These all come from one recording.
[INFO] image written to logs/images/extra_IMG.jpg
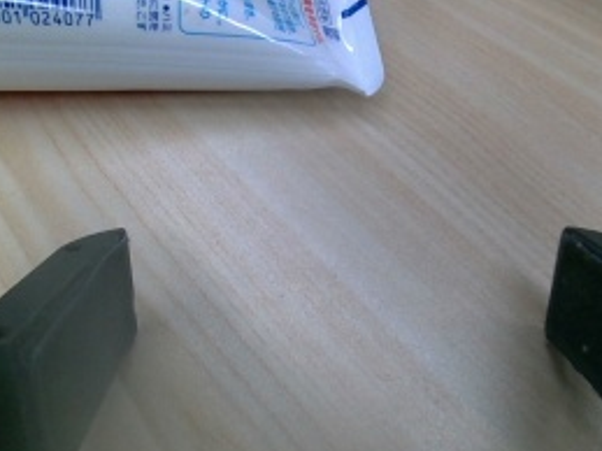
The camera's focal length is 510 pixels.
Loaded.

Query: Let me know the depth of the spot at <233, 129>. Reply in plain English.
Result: Depth: 5.1 in.
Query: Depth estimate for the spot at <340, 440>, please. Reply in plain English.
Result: About 3.7 in from the camera.
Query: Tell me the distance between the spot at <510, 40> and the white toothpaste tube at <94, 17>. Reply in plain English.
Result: 4.3 in
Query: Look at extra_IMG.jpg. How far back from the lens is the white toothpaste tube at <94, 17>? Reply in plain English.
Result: It's 4.6 in away.
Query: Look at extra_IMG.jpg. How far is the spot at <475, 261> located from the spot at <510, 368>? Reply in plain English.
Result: My estimate is 0.9 in.
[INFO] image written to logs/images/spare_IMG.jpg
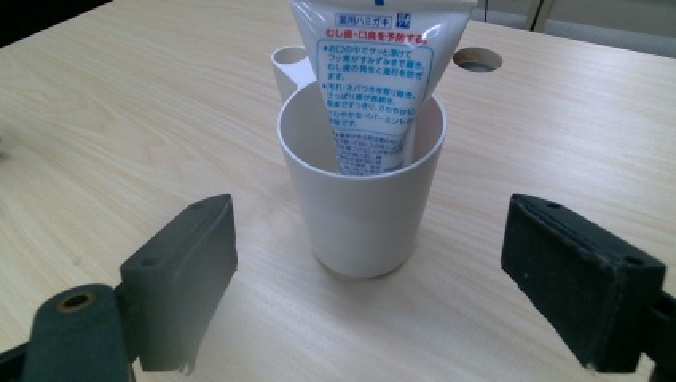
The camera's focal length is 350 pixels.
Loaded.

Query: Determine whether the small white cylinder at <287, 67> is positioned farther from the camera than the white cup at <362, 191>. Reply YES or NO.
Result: YES
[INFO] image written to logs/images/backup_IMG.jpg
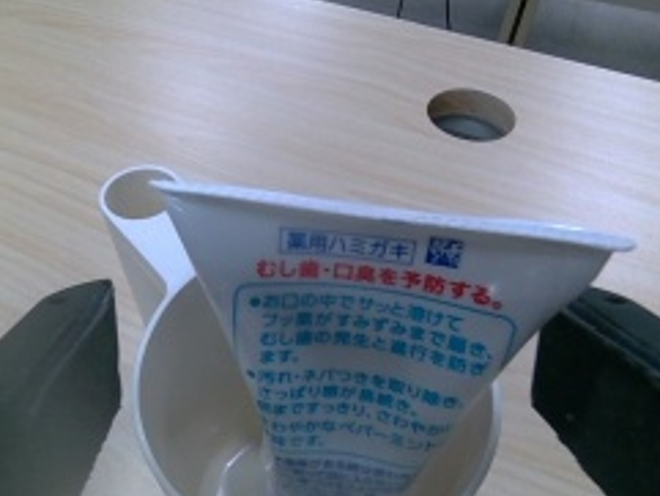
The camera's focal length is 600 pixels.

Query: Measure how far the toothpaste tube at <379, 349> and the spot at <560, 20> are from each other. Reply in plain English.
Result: They're about 58.7 in apart.
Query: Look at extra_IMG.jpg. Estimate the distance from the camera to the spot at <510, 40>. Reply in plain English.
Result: About 5.6 in from the camera.
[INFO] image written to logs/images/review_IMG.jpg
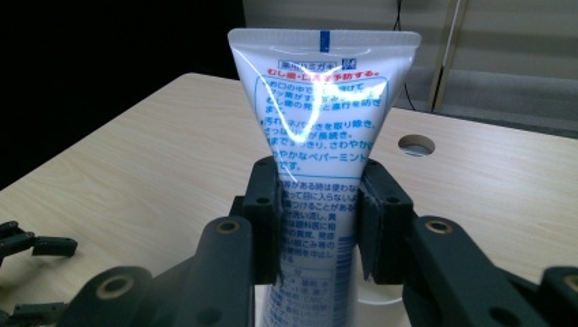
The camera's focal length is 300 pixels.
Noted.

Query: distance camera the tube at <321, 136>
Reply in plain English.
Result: Depth: 3.5 in.
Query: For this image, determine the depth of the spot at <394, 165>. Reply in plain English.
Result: Close to 15.7 in.
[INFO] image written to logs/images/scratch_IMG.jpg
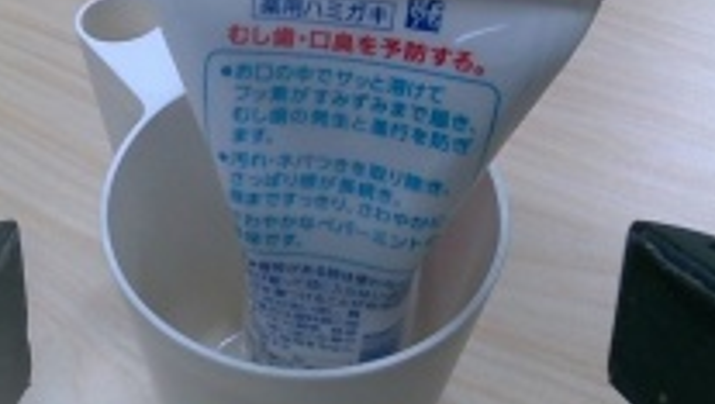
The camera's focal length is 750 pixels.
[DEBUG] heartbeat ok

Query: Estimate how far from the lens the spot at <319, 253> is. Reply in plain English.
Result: That's 4.7 in.
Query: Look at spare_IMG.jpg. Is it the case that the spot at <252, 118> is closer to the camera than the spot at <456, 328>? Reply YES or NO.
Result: NO
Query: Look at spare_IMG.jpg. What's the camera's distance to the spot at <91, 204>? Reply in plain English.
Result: 10.5 in or so.
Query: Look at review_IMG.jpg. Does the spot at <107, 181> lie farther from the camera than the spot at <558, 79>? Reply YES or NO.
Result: NO
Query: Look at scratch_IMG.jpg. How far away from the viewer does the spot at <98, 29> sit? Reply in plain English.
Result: The depth is 6.8 in.
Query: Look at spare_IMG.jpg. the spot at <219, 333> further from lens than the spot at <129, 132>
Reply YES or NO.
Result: NO
